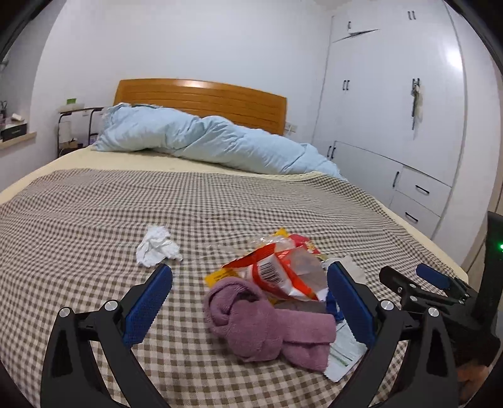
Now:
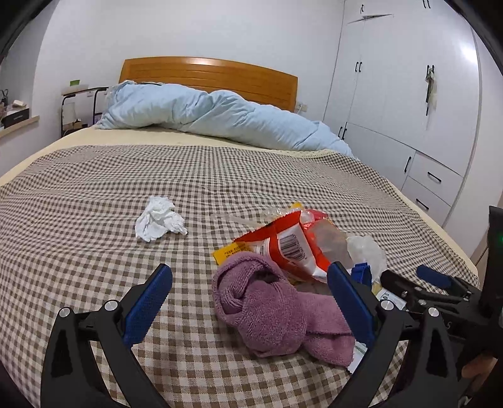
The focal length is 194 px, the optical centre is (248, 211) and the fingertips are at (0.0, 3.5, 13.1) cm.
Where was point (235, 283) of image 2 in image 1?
[223, 302]
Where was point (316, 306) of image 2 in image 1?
[291, 320]
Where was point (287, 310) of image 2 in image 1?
[266, 323]
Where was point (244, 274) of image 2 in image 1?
[230, 295]
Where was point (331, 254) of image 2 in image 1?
[309, 276]
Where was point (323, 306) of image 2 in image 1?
[298, 320]
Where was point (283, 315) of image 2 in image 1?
[262, 327]
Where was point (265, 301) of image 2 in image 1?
[247, 316]
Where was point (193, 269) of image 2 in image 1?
[188, 291]
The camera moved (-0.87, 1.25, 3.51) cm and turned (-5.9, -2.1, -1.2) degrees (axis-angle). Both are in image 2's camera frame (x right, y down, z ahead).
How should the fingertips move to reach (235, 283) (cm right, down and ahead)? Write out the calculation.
In image 1: (223, 302)
Lens distortion: small
Without the rotation = (223, 302) rotated by (5.9, 2.1, 1.2) degrees = (229, 278)
Disparity in x = 229 - 235 = -6 px, too small to triangulate
Estimated depth ≈ 12.2 cm
Right of the camera ≈ -0.9 cm
Down from the camera ≈ 4.8 cm
From the fingertips = (right, down, depth) - fingertips = (-0.9, 4.8, 12.2) - (0.0, 3.5, 13.1) = (-0.9, 1.3, -0.9) cm
Would closing now pinch that exact spot? maybe
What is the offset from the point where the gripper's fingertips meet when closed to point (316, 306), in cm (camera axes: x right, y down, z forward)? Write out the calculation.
In image 1: (291, 320)
Lens distortion: too large to triangulate
Estimated depth ≈ 13.4 cm
Right of the camera ≈ 5.3 cm
Down from the camera ≈ 7.6 cm
From the fingertips = (right, down, depth) - fingertips = (5.3, 7.6, 13.4) - (0.0, 3.5, 13.1) = (5.3, 4.1, 0.3) cm
Would closing now pinch that exact spot? no
